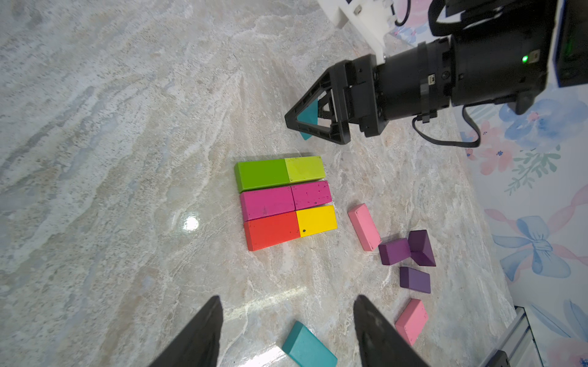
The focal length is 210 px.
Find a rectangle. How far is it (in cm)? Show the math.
Location: (270, 202)
Edges: (241, 207), (293, 198)
Apparent size = √((293 - 241)² + (207 - 198)²) = 53 px
True size ≈ 6.2 cm
Depth = focal length × true size / apparent size = 210 × 6.2 / 53 = 24.6 cm
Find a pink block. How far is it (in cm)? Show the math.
Location: (413, 319)
Edges: (401, 314), (423, 327)
Apparent size = √((423 - 401)² + (327 - 314)²) = 26 px
True size ≈ 4.0 cm
Depth = focal length × true size / apparent size = 210 × 4.0 / 26 = 32.3 cm
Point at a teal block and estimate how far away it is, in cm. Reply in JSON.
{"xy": [303, 347], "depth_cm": 21.2}
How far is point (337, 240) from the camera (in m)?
0.28
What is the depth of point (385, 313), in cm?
29.9
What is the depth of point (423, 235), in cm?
34.6
